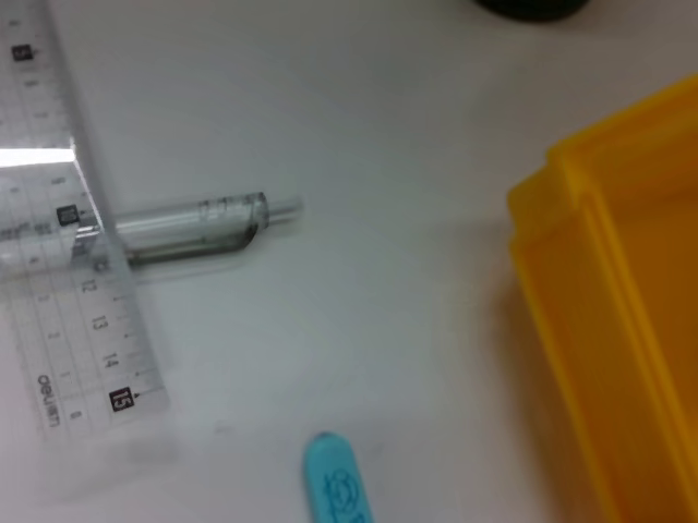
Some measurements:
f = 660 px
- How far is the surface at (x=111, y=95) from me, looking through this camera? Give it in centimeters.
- Maybe 19.2 cm.
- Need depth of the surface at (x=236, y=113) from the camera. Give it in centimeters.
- Roughly 20.3 cm from the viewpoint.
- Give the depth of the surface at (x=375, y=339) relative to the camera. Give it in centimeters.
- Somewhere near 20.0 cm.
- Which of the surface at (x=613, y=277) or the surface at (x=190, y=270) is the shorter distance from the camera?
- Going with the surface at (x=613, y=277).
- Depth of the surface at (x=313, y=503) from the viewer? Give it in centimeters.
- Looks like 18.0 cm.
